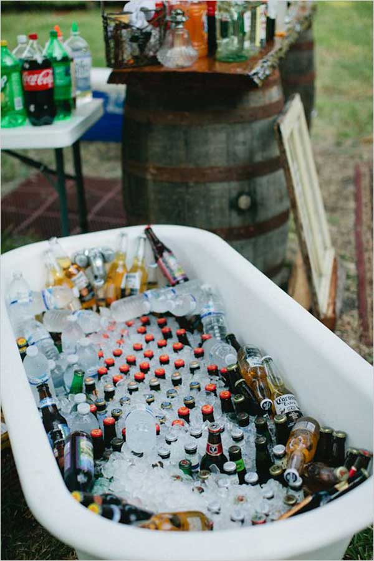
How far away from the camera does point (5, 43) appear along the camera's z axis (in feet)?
9.02

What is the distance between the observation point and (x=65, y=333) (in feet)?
7.58

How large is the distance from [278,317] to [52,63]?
1.70 meters

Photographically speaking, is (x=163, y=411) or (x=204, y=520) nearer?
(x=204, y=520)

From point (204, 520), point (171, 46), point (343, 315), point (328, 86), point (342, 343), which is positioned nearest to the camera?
point (204, 520)

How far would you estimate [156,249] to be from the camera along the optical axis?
8.50ft

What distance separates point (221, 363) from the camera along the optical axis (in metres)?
2.14

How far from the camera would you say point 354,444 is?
1.65m

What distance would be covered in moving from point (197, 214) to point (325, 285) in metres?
0.81

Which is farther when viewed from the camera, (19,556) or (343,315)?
(343,315)

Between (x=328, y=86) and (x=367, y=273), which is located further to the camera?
(x=328, y=86)

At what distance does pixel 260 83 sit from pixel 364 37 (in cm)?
733

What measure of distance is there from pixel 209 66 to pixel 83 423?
163 centimetres

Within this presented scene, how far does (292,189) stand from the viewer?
2816 mm

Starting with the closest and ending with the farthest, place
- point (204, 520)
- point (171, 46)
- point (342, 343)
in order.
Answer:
point (204, 520)
point (342, 343)
point (171, 46)

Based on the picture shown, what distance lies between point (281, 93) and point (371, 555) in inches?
83.2

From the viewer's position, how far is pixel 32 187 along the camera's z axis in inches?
194

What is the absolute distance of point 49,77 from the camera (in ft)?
9.07

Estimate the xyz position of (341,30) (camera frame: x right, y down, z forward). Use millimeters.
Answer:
(2330, -3771, 9344)

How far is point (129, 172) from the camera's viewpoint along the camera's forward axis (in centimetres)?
300

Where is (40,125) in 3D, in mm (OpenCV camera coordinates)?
(-677, -714, 2854)

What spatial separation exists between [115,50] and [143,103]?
264mm

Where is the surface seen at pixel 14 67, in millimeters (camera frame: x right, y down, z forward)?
(-768, -951, 2756)
